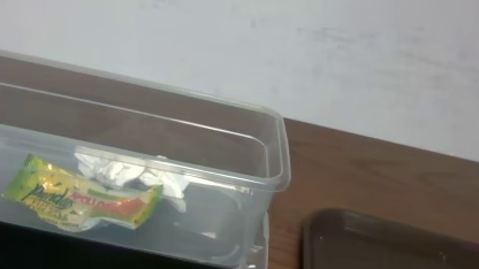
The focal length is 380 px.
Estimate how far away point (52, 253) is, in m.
0.263
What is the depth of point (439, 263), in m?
0.371
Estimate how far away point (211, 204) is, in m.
0.277
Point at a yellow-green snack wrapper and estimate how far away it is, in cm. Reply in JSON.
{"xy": [69, 200], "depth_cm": 28.2}
